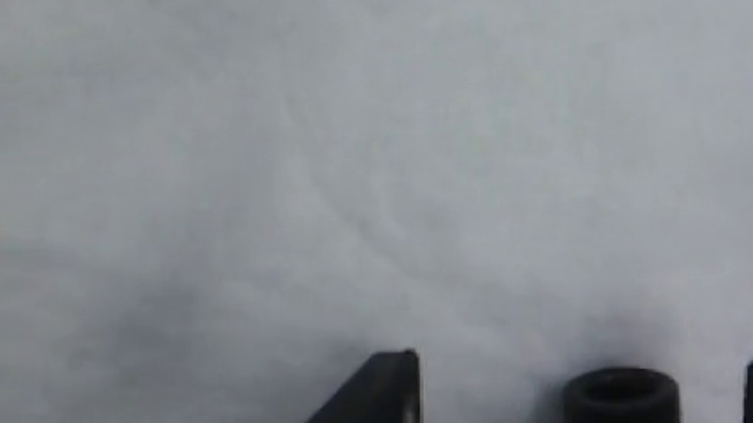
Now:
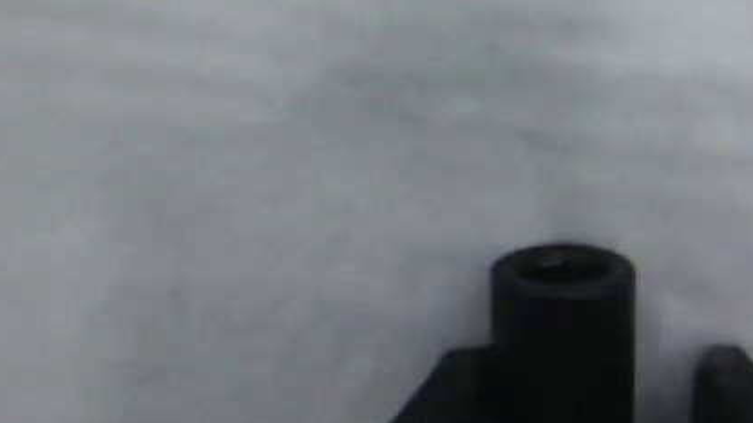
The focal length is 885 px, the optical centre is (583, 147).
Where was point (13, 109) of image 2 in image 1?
out of view
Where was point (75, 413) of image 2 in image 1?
out of view
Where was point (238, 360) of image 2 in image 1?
out of view
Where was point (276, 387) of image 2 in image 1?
out of view
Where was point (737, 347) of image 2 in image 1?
on the gripper
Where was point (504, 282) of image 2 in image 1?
on the gripper
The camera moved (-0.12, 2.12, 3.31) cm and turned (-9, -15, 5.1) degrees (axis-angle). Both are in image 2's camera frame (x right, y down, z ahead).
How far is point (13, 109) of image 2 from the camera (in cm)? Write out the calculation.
Same point in image 1: out of view, so can't triangulate
Depth by eye ~ 11.3 cm
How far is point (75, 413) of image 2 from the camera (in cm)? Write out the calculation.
Same point in image 1: out of view, so can't triangulate
Depth by eye ~ 12.4 cm
